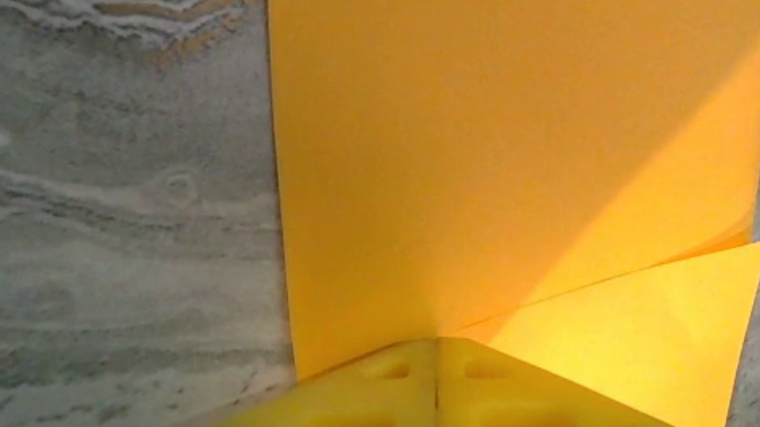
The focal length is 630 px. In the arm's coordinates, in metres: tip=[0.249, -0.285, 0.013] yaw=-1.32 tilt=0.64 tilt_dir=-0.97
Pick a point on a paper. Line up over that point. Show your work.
Paper: pixel (528, 23)
Going straight down, the gripper lands at: (426, 370)
Offset right in the picture ≈ 0.017 m
Offset up in the picture ≈ 0.050 m
Picture right, in the arm's axes = (cos(yaw), sin(yaw)) = (cos(-1.32), sin(-1.32)) = (0.248, -0.969)
Picture up, in the arm's axes = (-sin(yaw), cos(yaw)) = (0.969, 0.248)
Move = offset right × picture right + offset up × picture up = 0.017 × (0.248, -0.969) + 0.050 × (0.969, 0.248) = (0.053, -0.004) m
New position = tip + move = (0.249, -0.285) + (0.053, -0.004) = (0.302, -0.289) m
Length of the move = √(0.053² + (-0.004)²) = 0.053 m
Lined up before moving (within 0.02 m)? 0.053 ≥ 0.02, so no
